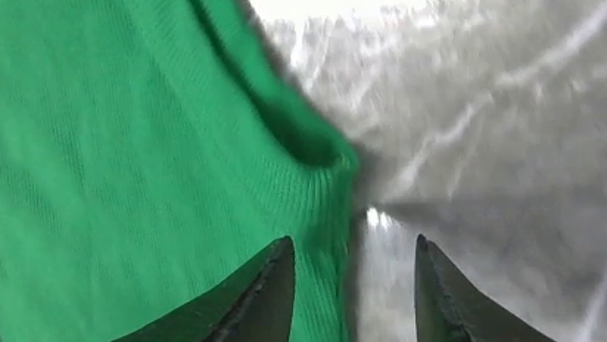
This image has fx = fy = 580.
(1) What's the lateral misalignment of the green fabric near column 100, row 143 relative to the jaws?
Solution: For the green fabric: 8.7 cm left.
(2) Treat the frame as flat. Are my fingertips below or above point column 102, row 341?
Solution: The fingertips appear above point column 102, row 341 in the frame.
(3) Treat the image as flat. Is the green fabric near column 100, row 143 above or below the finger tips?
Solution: In the image, the green fabric near column 100, row 143 is above the finger tips.
